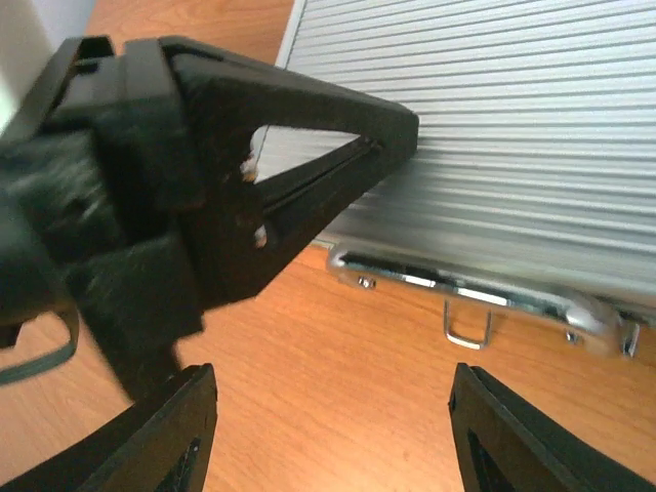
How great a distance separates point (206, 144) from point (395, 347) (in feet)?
0.46

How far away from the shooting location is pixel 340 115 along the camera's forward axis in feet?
0.37

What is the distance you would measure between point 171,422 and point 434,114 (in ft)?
0.41

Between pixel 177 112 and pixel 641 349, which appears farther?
pixel 641 349

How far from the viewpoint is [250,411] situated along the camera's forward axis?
0.766ft

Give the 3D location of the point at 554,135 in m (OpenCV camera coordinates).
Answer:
(0.068, -0.033, 0.120)

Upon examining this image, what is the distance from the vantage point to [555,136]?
0.12 metres

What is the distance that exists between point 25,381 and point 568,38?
511 millimetres

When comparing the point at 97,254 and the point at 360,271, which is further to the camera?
the point at 360,271

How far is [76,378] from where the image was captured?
1.140 feet

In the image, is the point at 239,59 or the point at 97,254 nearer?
the point at 97,254

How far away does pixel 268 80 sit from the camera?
0.315 feet

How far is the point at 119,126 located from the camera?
66 millimetres

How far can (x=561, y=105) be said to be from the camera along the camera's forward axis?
12.0 cm

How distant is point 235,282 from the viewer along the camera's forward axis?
0.11 metres

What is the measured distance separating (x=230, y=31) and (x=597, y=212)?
32.9cm

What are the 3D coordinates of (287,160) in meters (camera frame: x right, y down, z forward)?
(-0.018, -0.037, 0.174)
